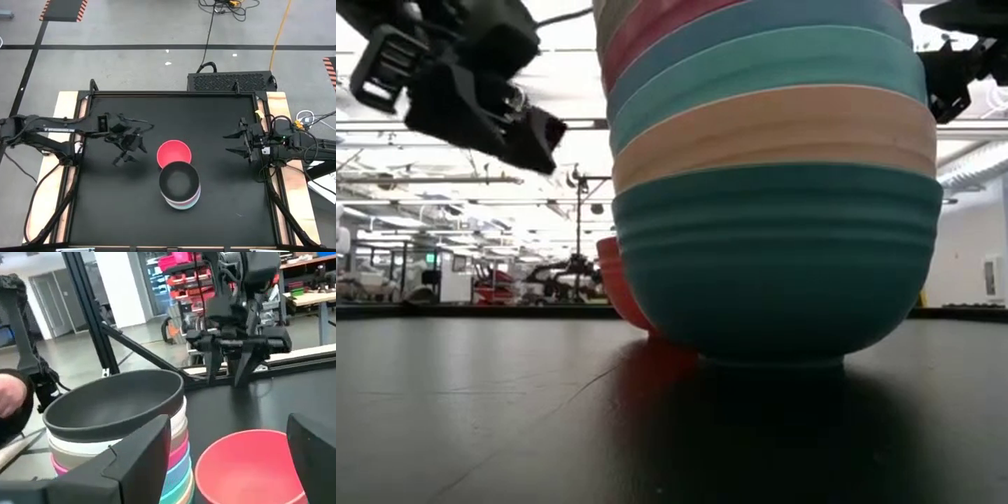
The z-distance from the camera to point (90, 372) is 412.2 cm.
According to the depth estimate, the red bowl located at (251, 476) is 37.2 cm from the camera.
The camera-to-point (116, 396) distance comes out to 35.8 cm.
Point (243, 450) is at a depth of 38.9 cm.
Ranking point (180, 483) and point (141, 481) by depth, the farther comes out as point (180, 483).
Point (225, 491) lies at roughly 34.8 cm from the camera.
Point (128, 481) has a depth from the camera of 6.4 cm.
